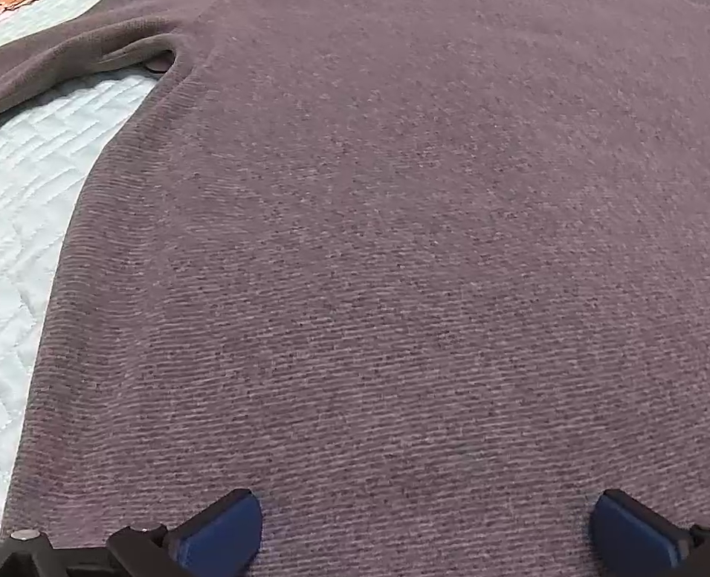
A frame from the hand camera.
> If I'm looking through this camera, how far away is the surface at [476, 330]? Report lengths in mm. No need to be exact. Just the number.
164
> Can you tell me whether the surface at [601, 369] or the surface at [428, 229] is closer to the camera?
surface at [601, 369]
> Estimate the camera's range to the grey sweater at [473, 232]. Report lengths in mm. No need to be exact. Just the number.
188
